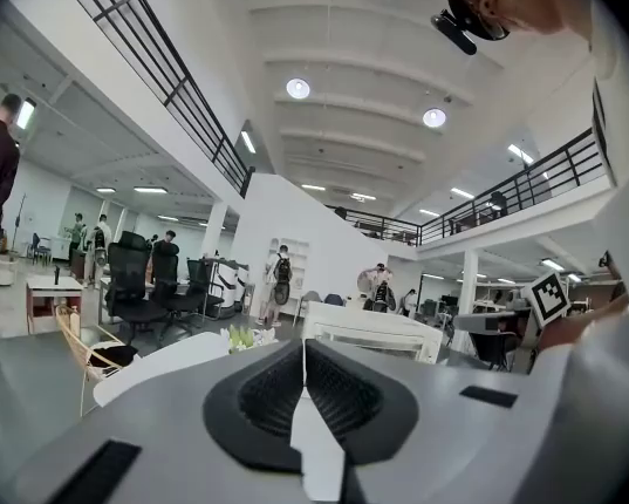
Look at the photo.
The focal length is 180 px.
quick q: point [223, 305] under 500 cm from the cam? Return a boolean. True
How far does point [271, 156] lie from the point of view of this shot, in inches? 221.4 in
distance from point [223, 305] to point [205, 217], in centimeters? 369.3 cm
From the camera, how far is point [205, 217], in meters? 5.080 m
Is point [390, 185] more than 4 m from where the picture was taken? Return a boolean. True
